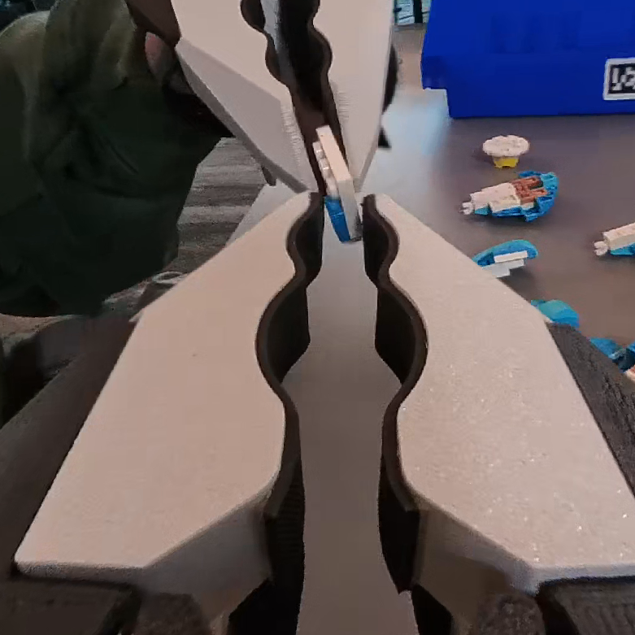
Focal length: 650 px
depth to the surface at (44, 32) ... 30.9 cm
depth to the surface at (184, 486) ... 7.5 cm
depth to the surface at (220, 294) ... 10.2 cm
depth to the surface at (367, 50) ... 16.6 cm
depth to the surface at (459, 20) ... 43.7 cm
